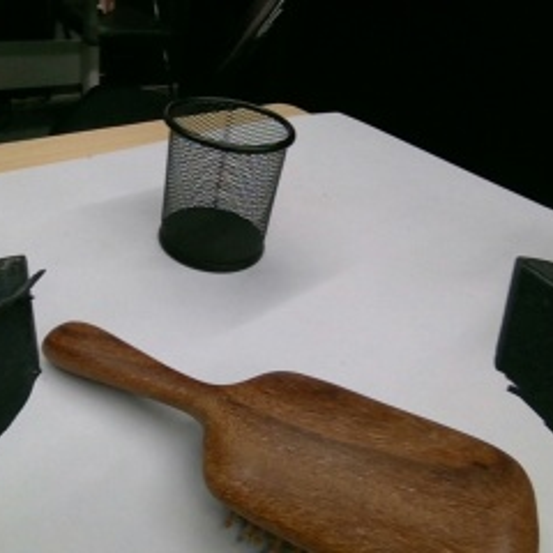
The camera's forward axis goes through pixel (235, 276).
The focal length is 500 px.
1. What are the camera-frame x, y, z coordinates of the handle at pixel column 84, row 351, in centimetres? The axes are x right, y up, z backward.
[-7.8, -3.8, -25.8]
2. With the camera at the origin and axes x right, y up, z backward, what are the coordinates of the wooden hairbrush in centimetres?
[4.6, -8.1, -20.0]
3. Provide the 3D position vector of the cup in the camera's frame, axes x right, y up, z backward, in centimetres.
[-1.1, 11.5, -37.5]
